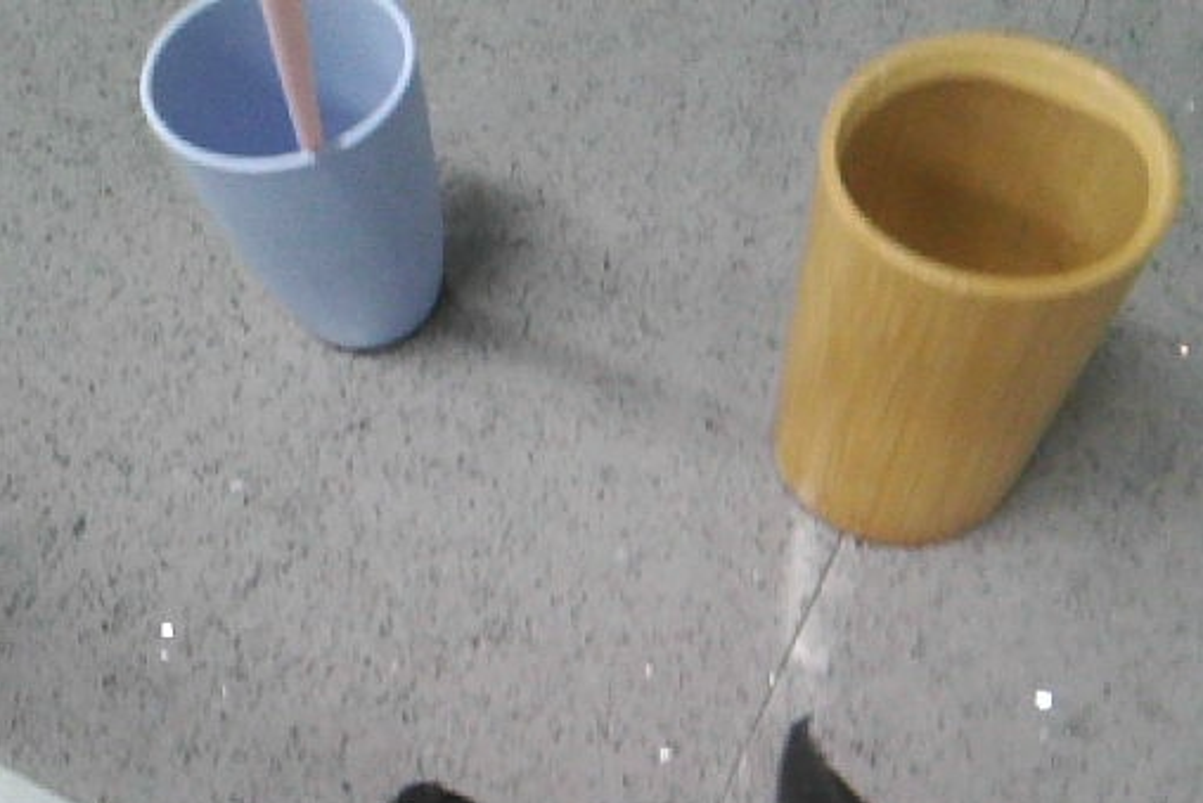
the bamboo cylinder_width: 8.1 cm.
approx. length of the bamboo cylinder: 14.4 cm.
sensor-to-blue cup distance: 32.0 cm.
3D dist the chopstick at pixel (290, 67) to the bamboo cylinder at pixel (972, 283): 15.7 cm.
